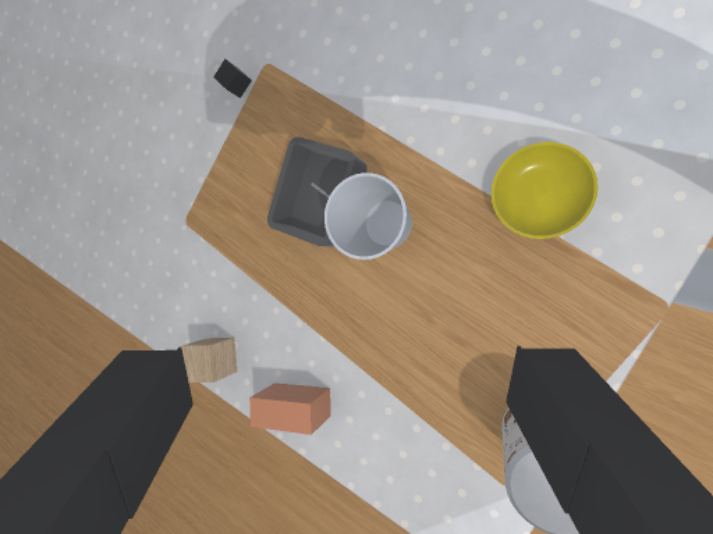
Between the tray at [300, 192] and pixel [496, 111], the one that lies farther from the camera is the tray at [300, 192].
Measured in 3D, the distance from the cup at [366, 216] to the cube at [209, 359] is 267 mm.
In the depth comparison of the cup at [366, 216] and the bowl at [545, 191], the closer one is the bowl.
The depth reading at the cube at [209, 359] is 477 mm.
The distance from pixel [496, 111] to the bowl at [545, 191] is 99 mm.
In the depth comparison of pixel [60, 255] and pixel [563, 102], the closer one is pixel [563, 102].
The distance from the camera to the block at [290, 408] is 431 mm.
